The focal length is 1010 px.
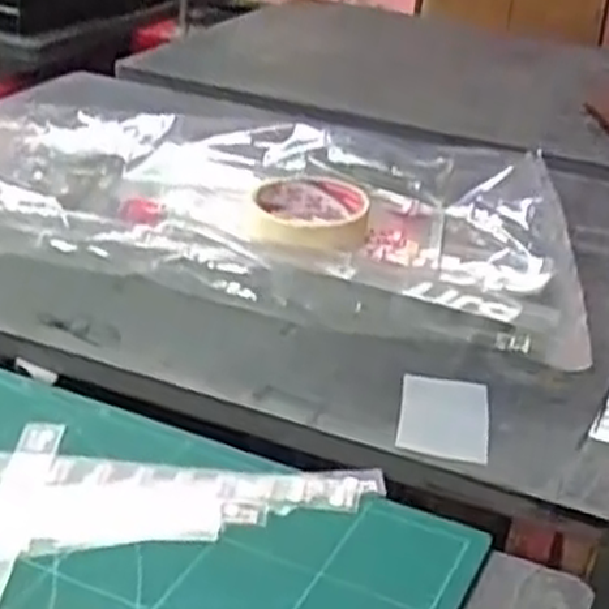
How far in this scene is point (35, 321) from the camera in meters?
0.624

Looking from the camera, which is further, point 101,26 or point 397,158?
point 101,26

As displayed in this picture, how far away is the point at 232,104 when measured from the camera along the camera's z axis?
1.081m

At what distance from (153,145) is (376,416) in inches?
17.26

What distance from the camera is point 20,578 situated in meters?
0.428

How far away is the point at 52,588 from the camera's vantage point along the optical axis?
16.70 inches

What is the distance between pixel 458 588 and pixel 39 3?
3.279ft

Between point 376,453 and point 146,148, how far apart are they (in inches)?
18.09

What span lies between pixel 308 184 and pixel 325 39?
0.508 m

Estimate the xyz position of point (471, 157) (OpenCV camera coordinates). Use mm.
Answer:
(141, -124, 839)

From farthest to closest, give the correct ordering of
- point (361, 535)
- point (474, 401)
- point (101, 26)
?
1. point (101, 26)
2. point (474, 401)
3. point (361, 535)

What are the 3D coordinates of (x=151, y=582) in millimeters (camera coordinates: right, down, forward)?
(-63, 115, 426)

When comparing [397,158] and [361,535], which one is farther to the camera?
[397,158]

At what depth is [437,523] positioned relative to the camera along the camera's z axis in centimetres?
46.0

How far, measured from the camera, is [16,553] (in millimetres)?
439

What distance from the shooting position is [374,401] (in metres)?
0.554

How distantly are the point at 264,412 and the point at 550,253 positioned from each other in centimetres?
28.1

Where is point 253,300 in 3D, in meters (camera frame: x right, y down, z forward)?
(-0.031, -0.002, 0.641)

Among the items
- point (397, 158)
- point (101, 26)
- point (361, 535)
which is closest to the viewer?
point (361, 535)

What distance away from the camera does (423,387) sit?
0.575m

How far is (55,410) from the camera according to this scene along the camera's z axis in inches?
20.74

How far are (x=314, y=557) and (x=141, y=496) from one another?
3.46 inches
